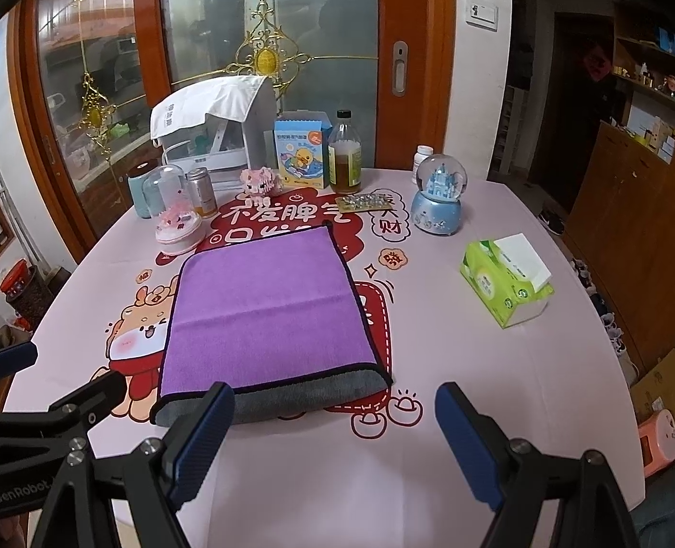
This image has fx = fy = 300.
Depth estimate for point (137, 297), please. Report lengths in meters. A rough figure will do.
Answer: 0.44 m
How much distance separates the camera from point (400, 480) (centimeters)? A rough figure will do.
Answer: 24 cm
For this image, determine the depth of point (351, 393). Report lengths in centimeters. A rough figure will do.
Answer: 30 cm
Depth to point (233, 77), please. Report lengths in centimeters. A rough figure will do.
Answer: 57 cm
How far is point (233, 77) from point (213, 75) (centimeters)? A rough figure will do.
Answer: 16 cm
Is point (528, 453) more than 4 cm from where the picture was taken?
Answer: yes
